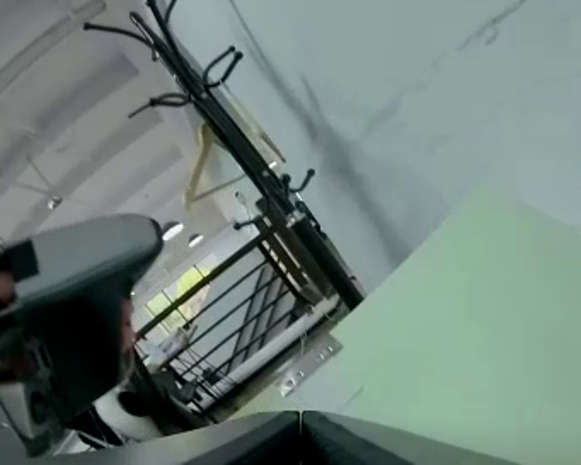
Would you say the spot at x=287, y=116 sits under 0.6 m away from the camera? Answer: no
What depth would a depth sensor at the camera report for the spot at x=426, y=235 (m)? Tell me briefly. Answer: It's about 0.570 m away.
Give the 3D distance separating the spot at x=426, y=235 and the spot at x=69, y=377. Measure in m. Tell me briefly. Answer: Close to 0.650 m.
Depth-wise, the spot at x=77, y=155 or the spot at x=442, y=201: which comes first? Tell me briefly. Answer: I'd say the spot at x=442, y=201.
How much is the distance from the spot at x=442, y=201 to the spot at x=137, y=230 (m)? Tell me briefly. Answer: Roughly 0.517 m.
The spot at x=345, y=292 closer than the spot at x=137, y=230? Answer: no
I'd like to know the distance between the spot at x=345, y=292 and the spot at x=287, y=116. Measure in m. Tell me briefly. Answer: I get 0.587 m.
